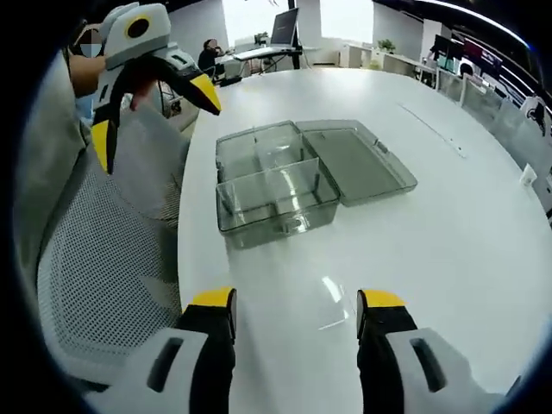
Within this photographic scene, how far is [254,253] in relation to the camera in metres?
0.19

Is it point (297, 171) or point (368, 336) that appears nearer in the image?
point (368, 336)

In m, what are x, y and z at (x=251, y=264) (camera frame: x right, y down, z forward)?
(-0.040, 0.056, 0.181)

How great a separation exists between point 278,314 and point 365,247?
113mm

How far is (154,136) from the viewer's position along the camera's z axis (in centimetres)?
26.4

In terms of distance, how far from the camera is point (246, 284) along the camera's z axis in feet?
0.55

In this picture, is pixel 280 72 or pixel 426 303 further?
pixel 280 72

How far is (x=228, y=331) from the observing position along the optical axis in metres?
0.06

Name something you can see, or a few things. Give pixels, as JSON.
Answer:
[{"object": "counter", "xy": [448, 233]}, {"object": "clear box", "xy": [272, 185]}]

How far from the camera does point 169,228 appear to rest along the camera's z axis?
0.23 metres

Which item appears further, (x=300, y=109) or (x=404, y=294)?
(x=300, y=109)

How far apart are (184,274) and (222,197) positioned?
0.10m

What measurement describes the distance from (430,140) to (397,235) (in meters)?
0.29

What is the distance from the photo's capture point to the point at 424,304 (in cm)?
13.4

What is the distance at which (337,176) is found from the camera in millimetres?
222

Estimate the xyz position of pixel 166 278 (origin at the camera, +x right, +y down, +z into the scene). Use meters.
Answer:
(-0.155, 0.085, 0.180)

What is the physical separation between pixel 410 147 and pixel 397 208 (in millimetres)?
171

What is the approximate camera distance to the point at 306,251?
18.5 centimetres
